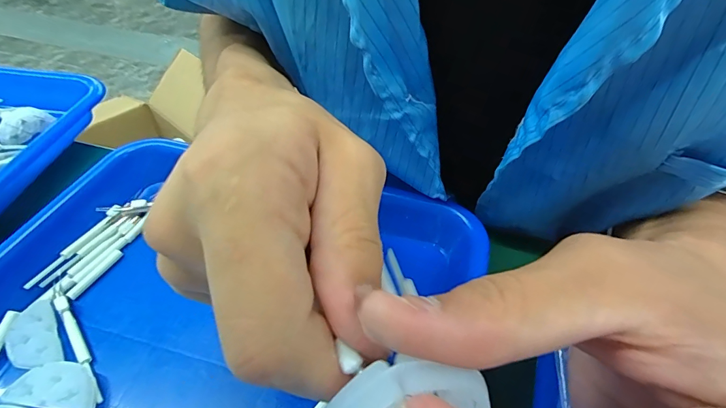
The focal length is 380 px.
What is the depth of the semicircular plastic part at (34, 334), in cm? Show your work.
Opposite edges: (49, 290), (62, 361)
True size: about 3.6 cm
Size in the image = sqrt((62 - 49)^2 + (361 - 290)^2) = 72 px
Distance = focal length * true size / size in the image = 380 * 3.6 / 72 = 19.0 cm
